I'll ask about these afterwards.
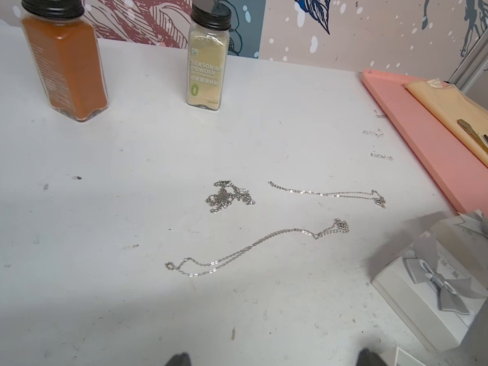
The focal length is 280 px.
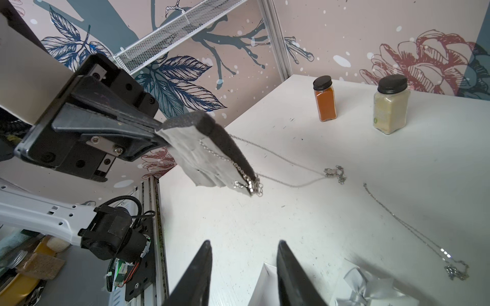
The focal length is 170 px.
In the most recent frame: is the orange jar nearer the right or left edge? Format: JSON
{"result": "right"}
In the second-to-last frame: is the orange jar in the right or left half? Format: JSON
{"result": "left"}
